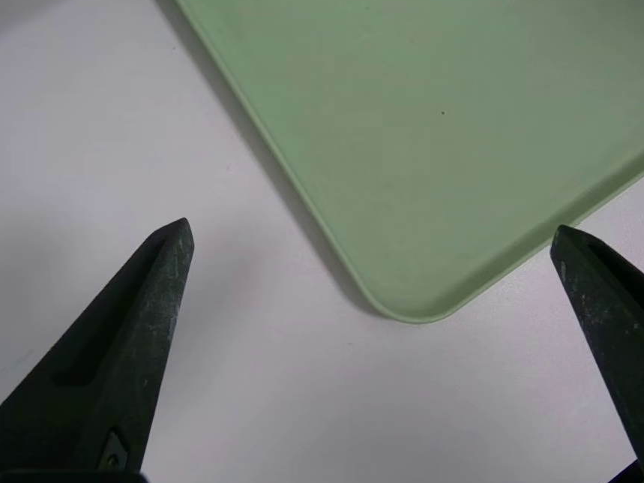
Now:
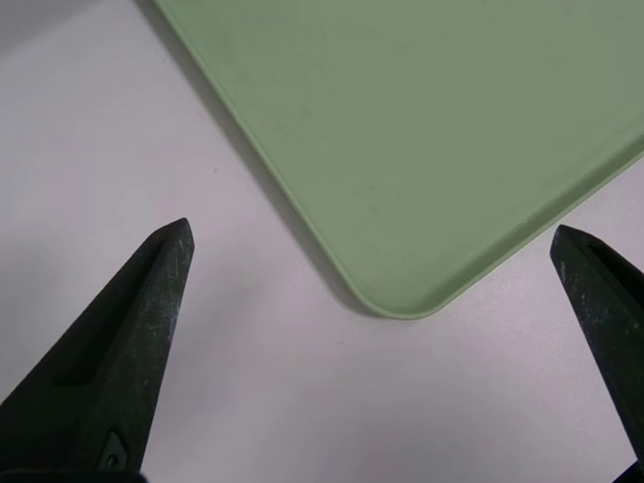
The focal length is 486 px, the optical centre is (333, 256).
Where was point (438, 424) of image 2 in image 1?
[440, 425]
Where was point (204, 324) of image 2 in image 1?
[208, 319]
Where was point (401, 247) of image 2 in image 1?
[413, 247]
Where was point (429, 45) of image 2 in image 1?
[454, 33]
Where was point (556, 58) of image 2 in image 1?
[585, 53]
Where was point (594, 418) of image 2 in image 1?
[592, 423]
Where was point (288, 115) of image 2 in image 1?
[302, 104]
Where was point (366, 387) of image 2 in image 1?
[370, 387]
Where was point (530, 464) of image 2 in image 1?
[526, 466]
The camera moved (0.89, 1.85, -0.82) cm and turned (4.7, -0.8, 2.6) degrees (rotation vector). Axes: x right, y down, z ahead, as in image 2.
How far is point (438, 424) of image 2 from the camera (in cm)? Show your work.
Match in image 1: (440, 425)
Lens distortion: small
With the camera's turn undone = (440, 425) rotated by (-4.7, 0.8, -2.6) degrees = (460, 466)
Disparity in y = 466 - 424 = 42 px
Pixels from centre = 466 - 256 = 210 px
Depth = (focal length * move down - pixels from centre * move ahead) / disparity = (486 * 1.85 - 210 * (-0.82)) / 42 = (899.1 - (-172.2)) / 42 = 1071.3 / 42 = 25.5 cm
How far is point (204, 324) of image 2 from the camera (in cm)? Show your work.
Match in image 1: (208, 319)
Lens distortion: small
With the camera's turn undone = (208, 319) rotated by (-4.7, 0.8, -2.6) degrees = (217, 365)
Disparity in y = 365 - 324 = 41 px
Pixels from centre = 365 - 256 = 109 px
Depth = (focal length * move down - pixels from centre * move ahead) / disparity = (486 * 1.85 - 109 * (-0.82)) / 41 = (899.1 - (-89.38)) / 41 = 988.48 / 41 = 24.1 cm
